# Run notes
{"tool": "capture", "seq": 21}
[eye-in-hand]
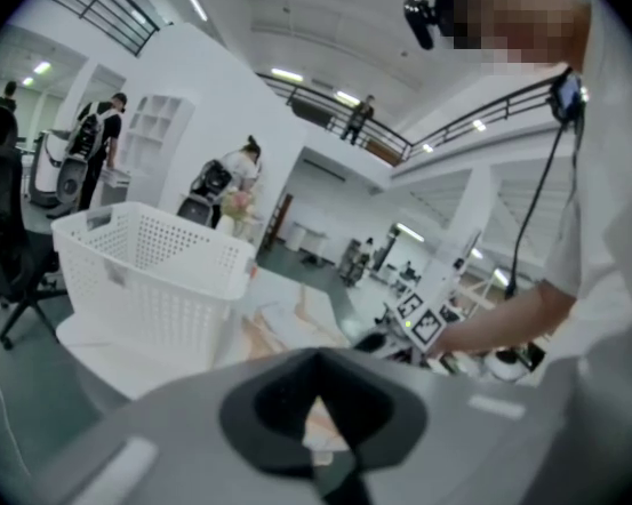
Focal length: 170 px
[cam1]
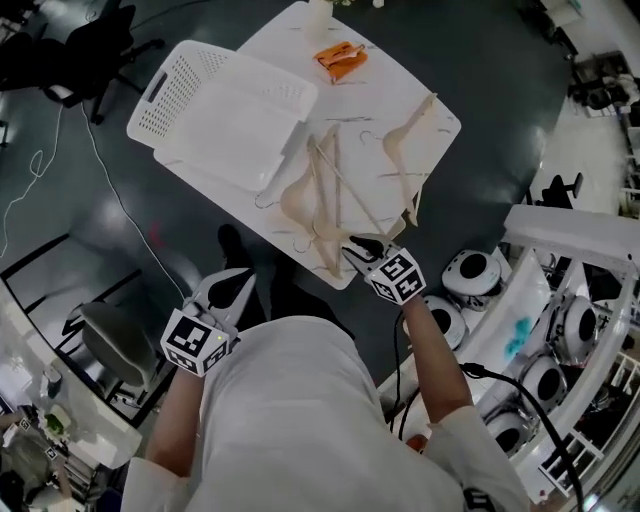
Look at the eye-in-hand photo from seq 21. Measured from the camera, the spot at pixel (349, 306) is 9.2 ft away.
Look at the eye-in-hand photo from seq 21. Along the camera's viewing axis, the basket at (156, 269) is 1.2 ft out.
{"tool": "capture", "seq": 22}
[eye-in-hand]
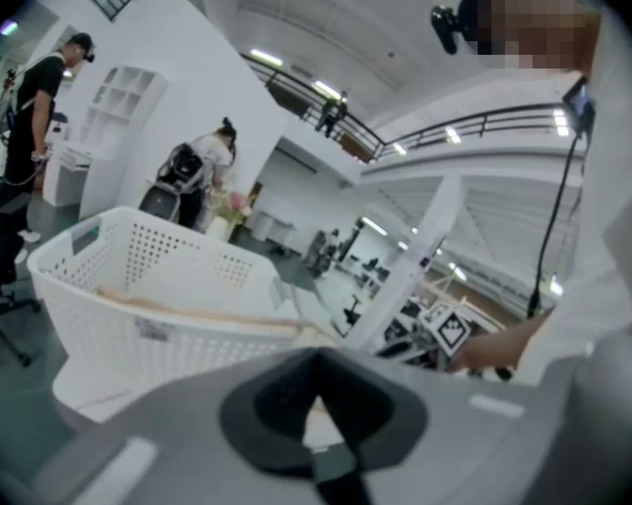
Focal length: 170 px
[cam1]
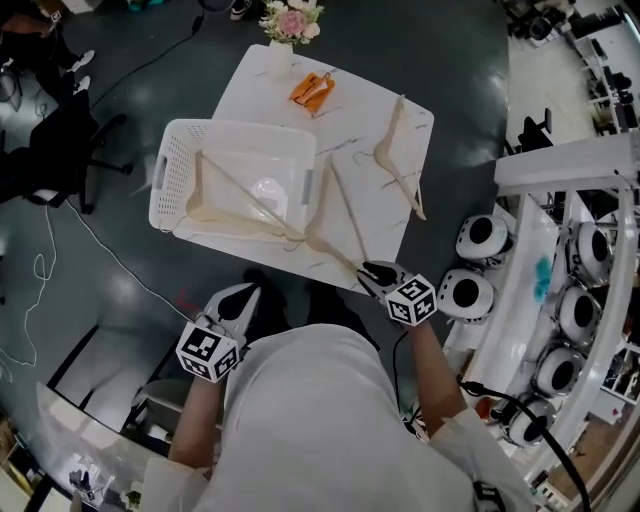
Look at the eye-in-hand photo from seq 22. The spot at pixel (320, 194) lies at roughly 14.7 ft from the camera.
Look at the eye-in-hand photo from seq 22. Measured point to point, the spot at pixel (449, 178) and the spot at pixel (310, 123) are 10.1 ft apart.
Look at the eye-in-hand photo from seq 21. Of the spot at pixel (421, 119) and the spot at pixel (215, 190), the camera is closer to the spot at pixel (215, 190).
